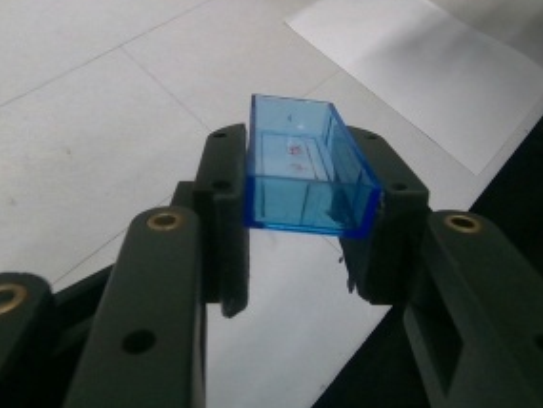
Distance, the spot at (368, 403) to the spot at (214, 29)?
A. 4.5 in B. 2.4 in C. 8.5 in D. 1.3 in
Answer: C. 8.5 in
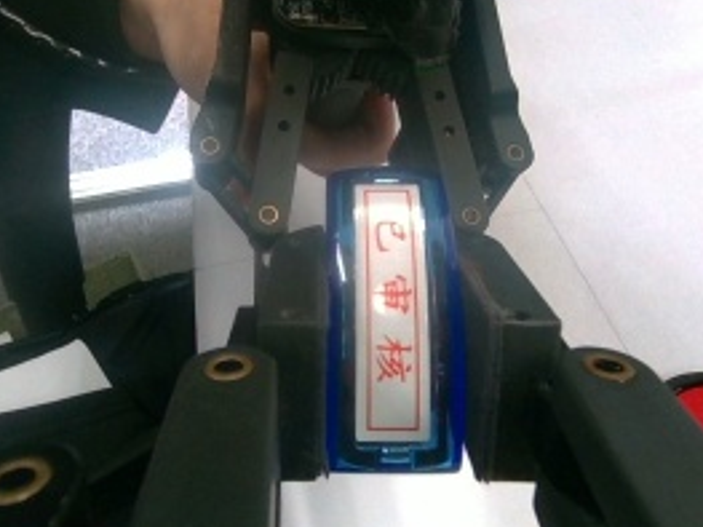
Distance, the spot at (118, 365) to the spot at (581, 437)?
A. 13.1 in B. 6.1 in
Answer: A. 13.1 in
